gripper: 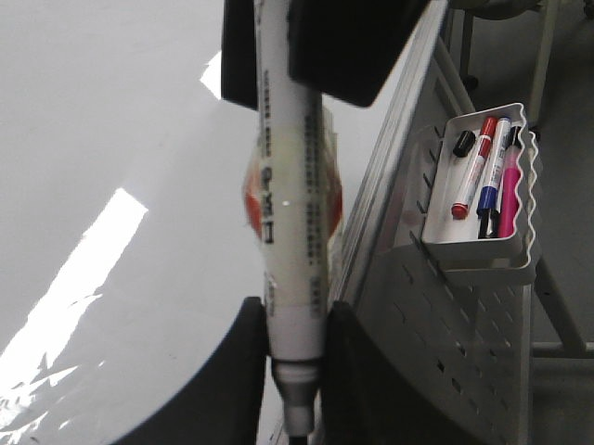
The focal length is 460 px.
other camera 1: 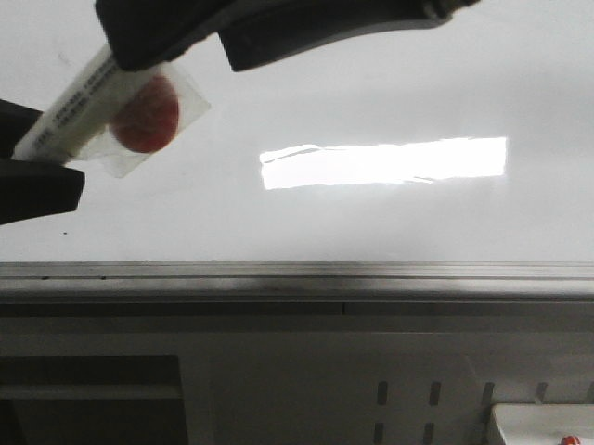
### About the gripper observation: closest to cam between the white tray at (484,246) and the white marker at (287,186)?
The white marker.

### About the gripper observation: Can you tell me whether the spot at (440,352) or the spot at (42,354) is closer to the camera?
The spot at (42,354).

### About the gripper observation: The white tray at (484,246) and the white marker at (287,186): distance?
37.1 cm.

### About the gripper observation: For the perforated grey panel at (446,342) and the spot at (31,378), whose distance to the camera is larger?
The perforated grey panel at (446,342).

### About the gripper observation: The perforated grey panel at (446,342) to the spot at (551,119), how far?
138.3 cm.

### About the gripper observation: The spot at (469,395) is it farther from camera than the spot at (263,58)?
Yes.

